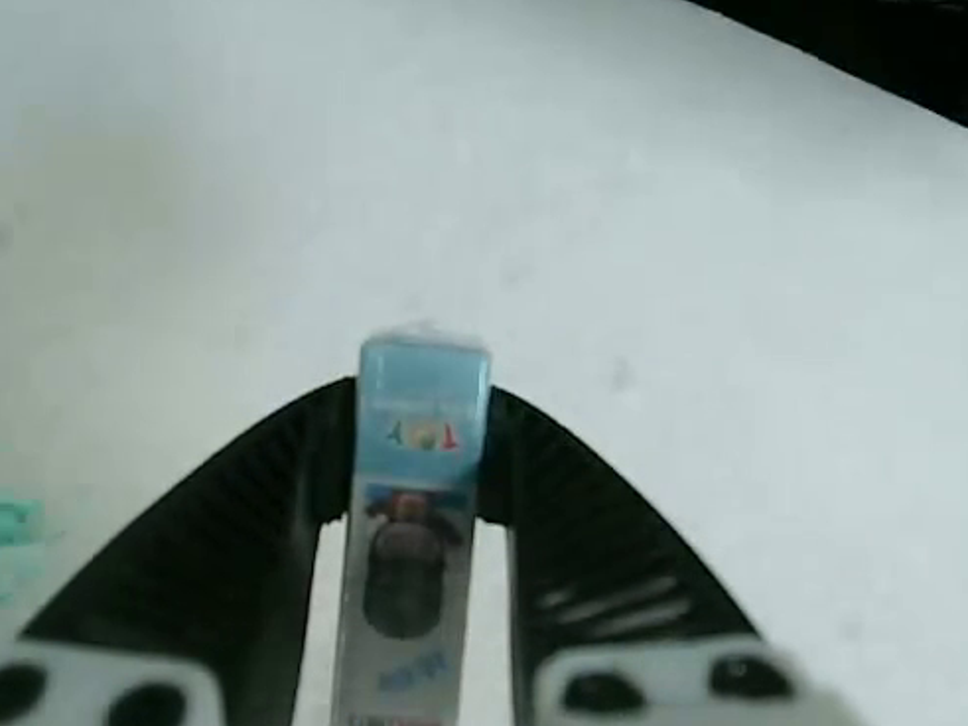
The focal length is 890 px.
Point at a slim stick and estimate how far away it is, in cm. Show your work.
Position in the image: (418, 379)
Edge pixels: (348, 532), (472, 542)
Span in pixels = √((472 - 348)² + (542 - 532)²) = 124 px
Actual span ≈ 1.8 cm
Depth = focal length · actual span / span in pixels = 890 · 1.8 / 124 = 12.9 cm
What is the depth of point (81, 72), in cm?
33.0
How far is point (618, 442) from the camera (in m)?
0.308
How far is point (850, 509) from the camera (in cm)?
30.9
